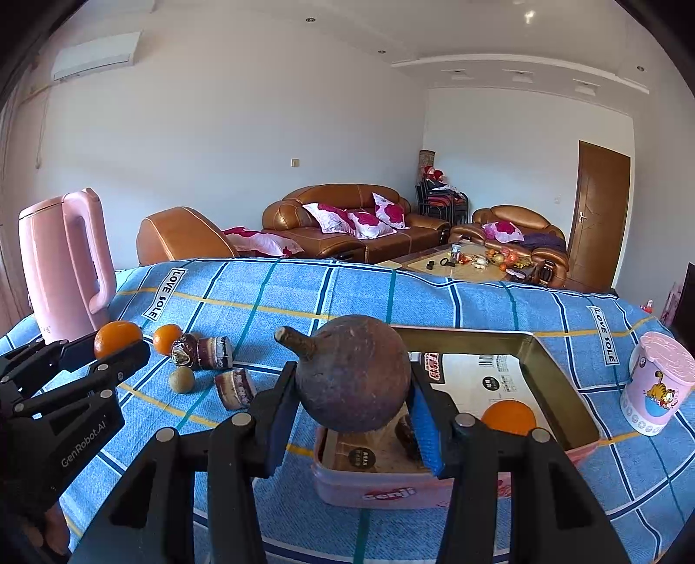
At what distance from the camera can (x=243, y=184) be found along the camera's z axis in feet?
7.16

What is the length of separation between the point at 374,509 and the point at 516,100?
4828 mm

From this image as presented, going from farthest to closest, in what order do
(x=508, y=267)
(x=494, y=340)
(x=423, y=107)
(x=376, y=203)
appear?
1. (x=423, y=107)
2. (x=376, y=203)
3. (x=508, y=267)
4. (x=494, y=340)

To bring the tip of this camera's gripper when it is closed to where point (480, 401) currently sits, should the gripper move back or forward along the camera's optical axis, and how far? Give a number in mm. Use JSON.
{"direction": "forward", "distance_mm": 85}

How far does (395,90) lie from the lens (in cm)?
308.4

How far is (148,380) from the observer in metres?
0.21

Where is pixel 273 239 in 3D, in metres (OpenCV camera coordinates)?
(-0.429, -0.331, 1.433)

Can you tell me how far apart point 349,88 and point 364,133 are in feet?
2.20

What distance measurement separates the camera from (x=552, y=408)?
18.1cm

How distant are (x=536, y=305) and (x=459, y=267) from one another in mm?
1402

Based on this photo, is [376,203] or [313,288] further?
[376,203]

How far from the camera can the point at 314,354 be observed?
0.10m

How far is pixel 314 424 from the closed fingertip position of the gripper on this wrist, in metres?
0.10

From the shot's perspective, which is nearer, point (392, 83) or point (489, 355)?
point (489, 355)

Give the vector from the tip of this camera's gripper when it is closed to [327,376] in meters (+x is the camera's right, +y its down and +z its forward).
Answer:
(-0.009, -0.009, -0.039)

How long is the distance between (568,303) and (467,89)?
4757 mm

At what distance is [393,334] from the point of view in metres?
0.10

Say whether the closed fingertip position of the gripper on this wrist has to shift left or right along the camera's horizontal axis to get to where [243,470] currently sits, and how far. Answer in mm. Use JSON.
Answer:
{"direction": "left", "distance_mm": 29}

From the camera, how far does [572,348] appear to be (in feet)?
0.80

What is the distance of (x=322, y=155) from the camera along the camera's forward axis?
8.877 ft

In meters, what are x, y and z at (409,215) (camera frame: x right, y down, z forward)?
(0.795, -1.121, 3.417)

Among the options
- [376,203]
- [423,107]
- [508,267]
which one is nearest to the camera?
[508,267]

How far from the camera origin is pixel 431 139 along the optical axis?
3834 millimetres

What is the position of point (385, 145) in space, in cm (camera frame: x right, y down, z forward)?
(50.7, -219.0, 333.5)

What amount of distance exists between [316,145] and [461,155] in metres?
2.50

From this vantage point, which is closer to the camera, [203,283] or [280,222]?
[203,283]

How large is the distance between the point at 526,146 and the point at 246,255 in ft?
13.52
